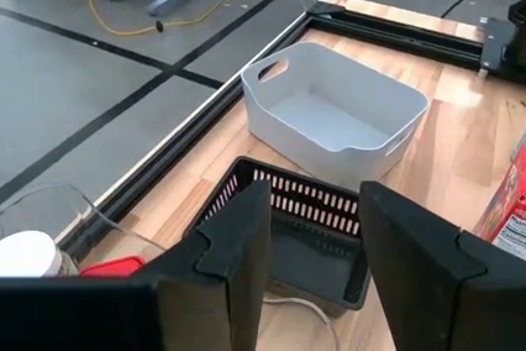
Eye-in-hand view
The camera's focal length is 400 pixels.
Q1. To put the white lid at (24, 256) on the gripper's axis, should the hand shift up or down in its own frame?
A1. down

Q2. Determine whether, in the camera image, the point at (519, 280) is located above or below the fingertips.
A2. below

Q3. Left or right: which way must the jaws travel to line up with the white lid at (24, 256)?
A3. left

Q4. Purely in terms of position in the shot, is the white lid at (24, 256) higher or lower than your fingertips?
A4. lower

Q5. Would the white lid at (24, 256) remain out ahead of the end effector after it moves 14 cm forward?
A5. no

